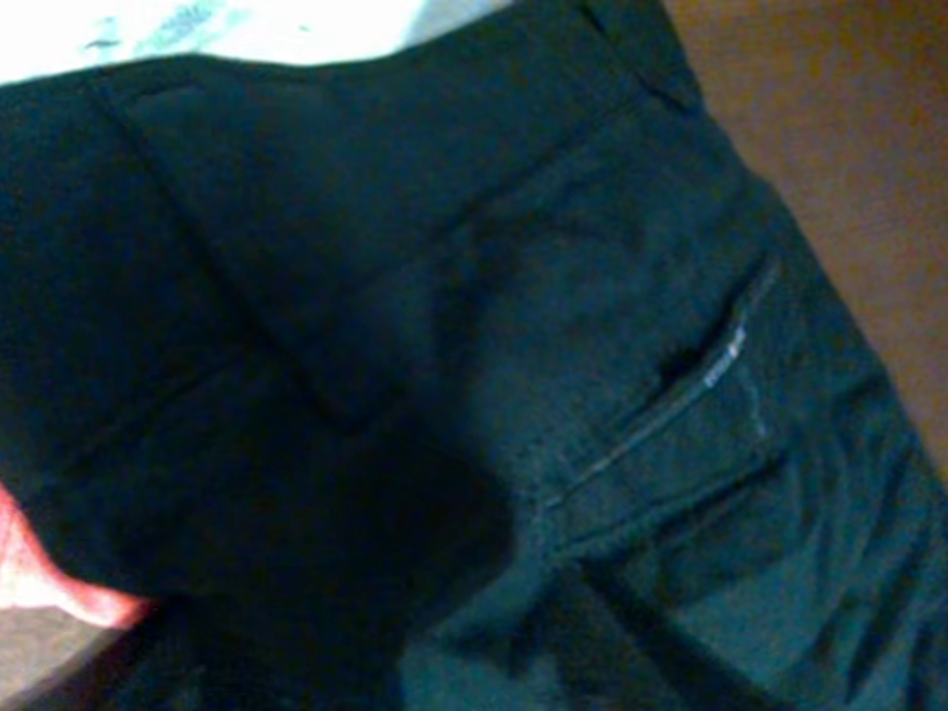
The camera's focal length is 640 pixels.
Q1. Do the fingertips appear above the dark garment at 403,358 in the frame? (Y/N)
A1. N

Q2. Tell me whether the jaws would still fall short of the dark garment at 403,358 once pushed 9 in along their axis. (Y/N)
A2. N

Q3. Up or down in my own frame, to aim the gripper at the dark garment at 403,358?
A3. down

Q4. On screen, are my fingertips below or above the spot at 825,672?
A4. above

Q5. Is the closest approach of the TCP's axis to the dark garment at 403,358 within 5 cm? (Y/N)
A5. Y

